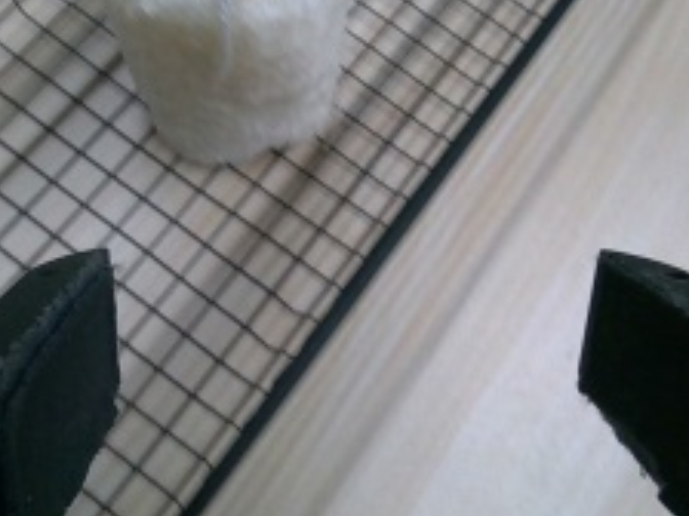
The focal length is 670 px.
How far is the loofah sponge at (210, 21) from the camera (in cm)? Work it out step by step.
True size ≈ 5.3 cm
Endpoints: (112, 21), (342, 21)
Size in the image = 342 − 112 = 230 px
Depth = focal length × true size ÷ size in the image = 670 × 5.3 ÷ 230 = 15.4 cm
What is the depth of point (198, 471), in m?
0.191
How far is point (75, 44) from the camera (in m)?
0.225
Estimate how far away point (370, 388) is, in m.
0.203
